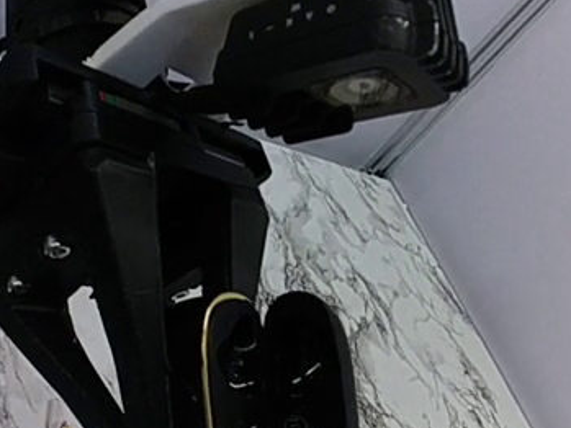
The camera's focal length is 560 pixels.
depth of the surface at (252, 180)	17.5 centimeters
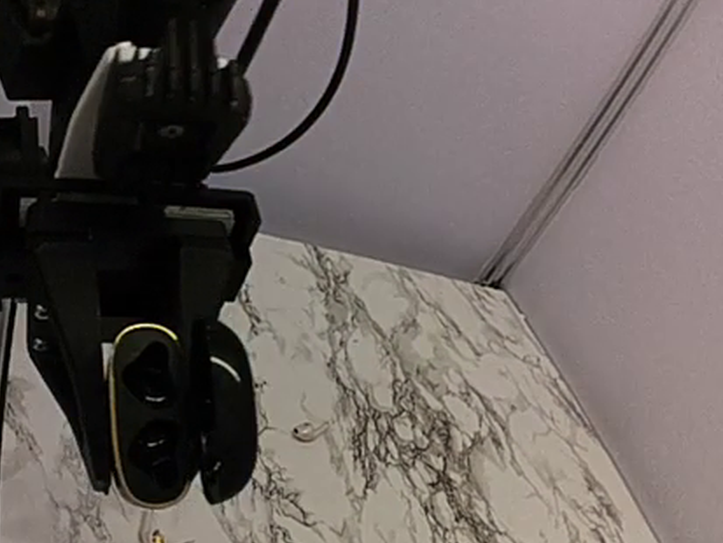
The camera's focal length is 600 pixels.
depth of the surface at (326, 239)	86.4 centimeters
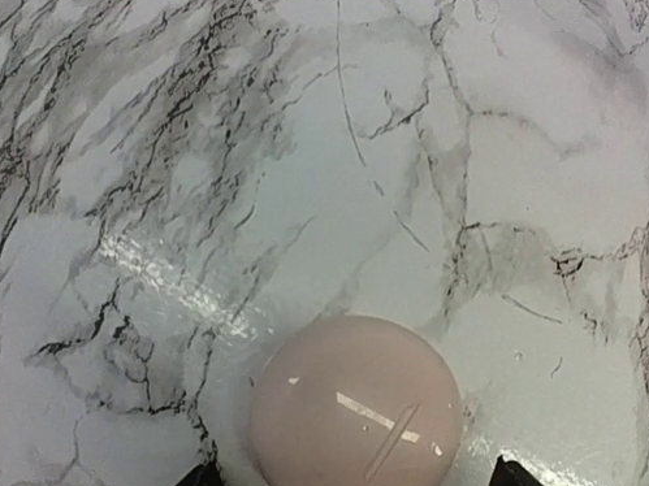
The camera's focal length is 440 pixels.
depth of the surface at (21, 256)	10.6 centimeters
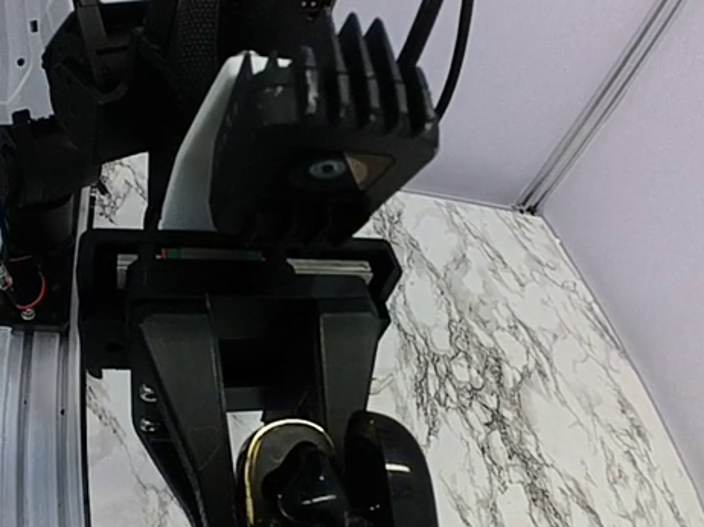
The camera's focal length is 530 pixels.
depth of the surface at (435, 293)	60.8 centimeters
